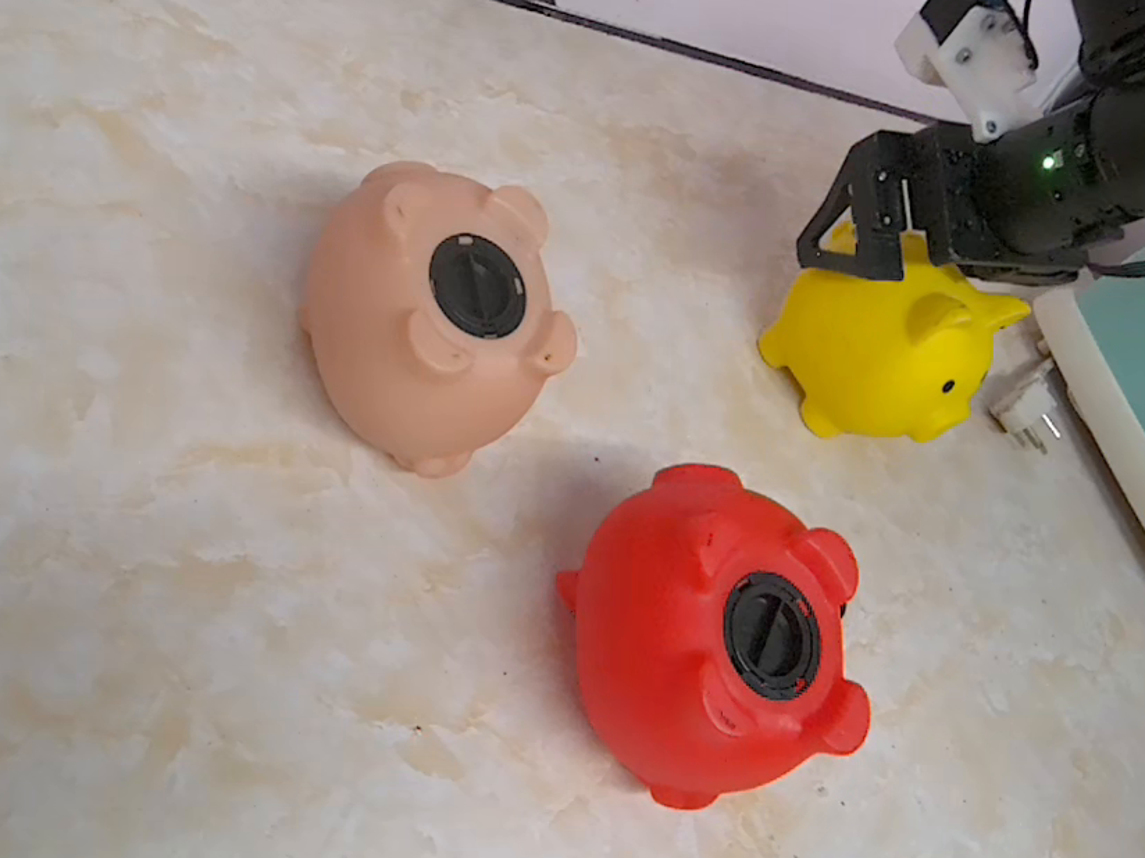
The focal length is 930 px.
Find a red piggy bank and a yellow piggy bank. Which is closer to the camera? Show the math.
Red piggy bank: at (703, 592), depth ≈ 33.2 cm
Yellow piggy bank: at (888, 349), depth ≈ 49.4 cm
Compare the depths: 33.2 < 49.4
Closer to the camera: red piggy bank
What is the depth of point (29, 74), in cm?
46.1
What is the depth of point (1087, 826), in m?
0.474
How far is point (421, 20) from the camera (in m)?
0.604
